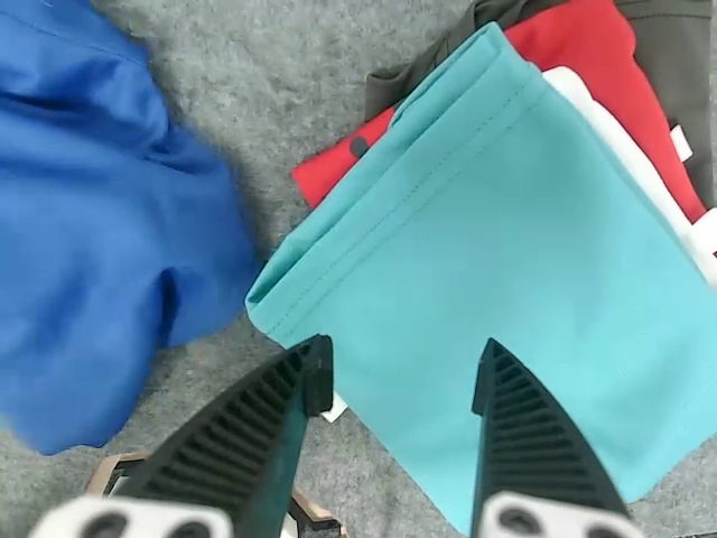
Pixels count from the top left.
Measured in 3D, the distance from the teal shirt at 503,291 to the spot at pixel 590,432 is 0.06 meters.
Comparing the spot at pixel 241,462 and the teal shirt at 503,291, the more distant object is the teal shirt at 503,291.
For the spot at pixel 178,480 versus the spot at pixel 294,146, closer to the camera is the spot at pixel 178,480.
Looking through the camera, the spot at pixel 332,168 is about 0.22 meters away.
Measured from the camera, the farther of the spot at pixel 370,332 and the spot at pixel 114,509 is the spot at pixel 370,332.
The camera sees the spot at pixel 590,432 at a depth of 0.19 meters.
